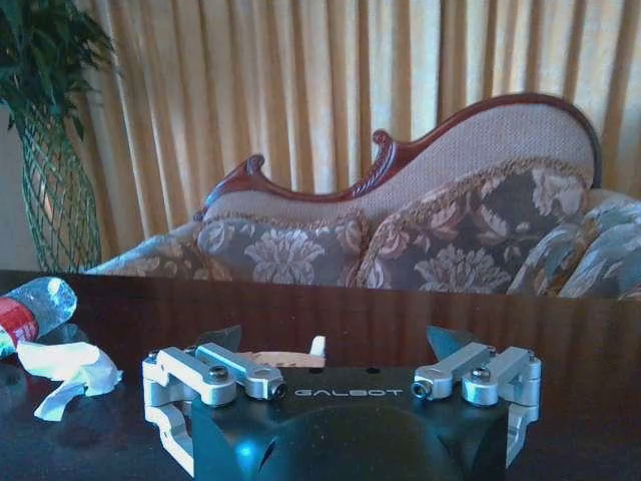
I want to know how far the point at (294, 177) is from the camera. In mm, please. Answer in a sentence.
The point at (294, 177) is at a depth of 2294 mm.
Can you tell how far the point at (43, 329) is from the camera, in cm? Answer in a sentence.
Relative to the camera, the point at (43, 329) sits at a depth of 44.5 cm.
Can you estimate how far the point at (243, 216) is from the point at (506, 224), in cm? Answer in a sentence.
The point at (506, 224) and the point at (243, 216) are 98.5 cm apart.
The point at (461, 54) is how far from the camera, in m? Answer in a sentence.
The point at (461, 54) is at a depth of 1.934 m.
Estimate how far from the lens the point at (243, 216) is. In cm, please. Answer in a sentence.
The distance between the lens and the point at (243, 216) is 162.1 cm.
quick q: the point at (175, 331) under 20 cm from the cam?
no
